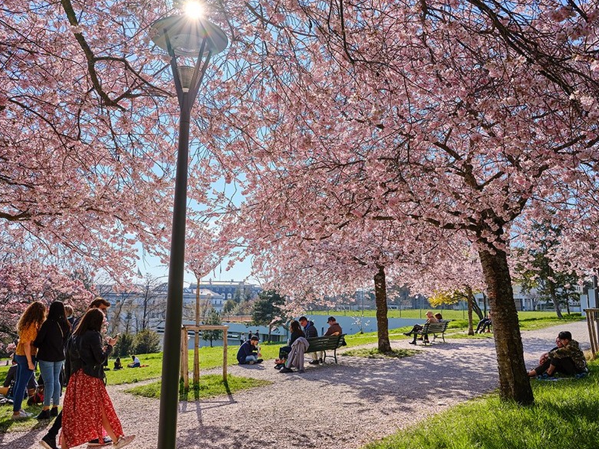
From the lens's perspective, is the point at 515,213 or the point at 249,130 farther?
the point at 515,213

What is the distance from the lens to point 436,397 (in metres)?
8.37

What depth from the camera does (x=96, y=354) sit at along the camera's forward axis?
515cm

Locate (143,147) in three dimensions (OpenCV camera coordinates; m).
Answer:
(-2.67, -1.33, 7.37)

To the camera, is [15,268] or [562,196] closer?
[562,196]

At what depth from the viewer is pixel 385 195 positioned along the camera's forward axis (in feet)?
22.1

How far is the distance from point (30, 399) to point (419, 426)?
6.88 metres

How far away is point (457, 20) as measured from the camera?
4.57m

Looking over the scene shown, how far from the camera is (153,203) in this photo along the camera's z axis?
8.19m

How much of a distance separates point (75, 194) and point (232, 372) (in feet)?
22.4

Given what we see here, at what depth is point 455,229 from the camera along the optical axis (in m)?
7.43

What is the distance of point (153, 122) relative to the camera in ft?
24.3

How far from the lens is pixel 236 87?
18.8ft

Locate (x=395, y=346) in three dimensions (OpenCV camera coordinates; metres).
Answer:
(3.98, 5.05, 18.13)

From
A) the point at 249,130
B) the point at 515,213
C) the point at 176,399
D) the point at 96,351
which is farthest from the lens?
the point at 515,213

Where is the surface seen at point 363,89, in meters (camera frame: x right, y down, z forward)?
(0.90, -1.89, 6.03)

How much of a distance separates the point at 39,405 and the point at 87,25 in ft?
21.6

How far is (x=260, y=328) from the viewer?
177ft

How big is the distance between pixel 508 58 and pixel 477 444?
12.8ft

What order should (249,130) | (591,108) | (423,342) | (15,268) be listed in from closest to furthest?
(591,108)
(249,130)
(15,268)
(423,342)

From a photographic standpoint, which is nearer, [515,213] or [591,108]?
[591,108]

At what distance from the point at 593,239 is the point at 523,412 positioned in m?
6.05

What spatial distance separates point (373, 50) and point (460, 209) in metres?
3.18
